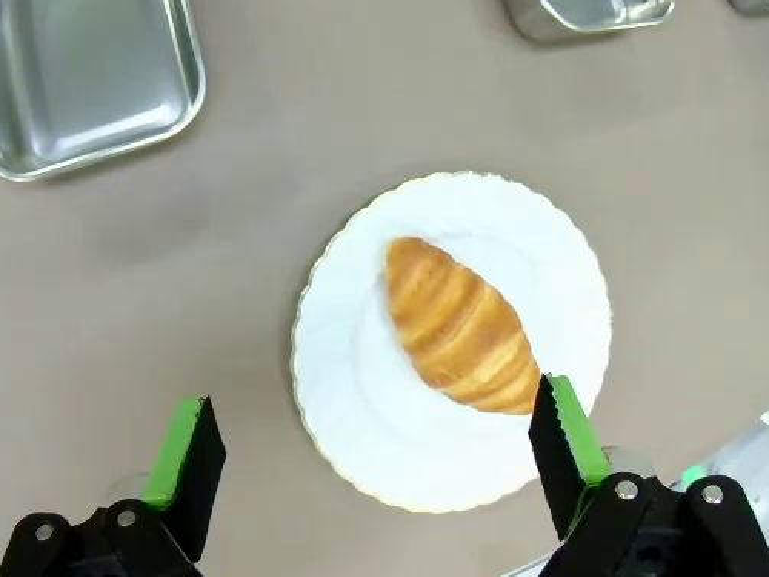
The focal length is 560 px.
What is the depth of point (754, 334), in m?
0.415
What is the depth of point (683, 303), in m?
0.394
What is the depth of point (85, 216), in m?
0.314
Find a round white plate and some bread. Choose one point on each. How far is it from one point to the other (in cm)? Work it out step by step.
Round white plate: pixel (414, 448), depth ≈ 34.5 cm
Bread: pixel (462, 336), depth ≈ 31.0 cm
Gap in the image plane ≈ 8.2 cm
Depth gap = 34.5 - 31.0 = 3.5 cm
Total distance = √(gap in the image plane² + depth gap²) = √(8.2² + 3.5²) = 8.9 cm
